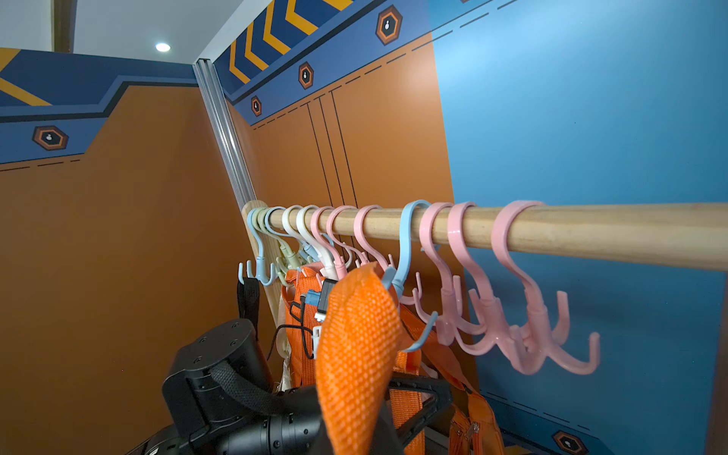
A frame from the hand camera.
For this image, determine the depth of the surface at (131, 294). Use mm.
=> 586 mm
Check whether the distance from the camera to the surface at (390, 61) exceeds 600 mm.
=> no
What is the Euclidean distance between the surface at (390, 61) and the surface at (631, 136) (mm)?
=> 319 mm
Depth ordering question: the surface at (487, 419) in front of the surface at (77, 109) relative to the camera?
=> yes
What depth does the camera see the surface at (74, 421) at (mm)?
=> 515 mm
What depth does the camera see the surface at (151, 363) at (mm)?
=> 612 mm
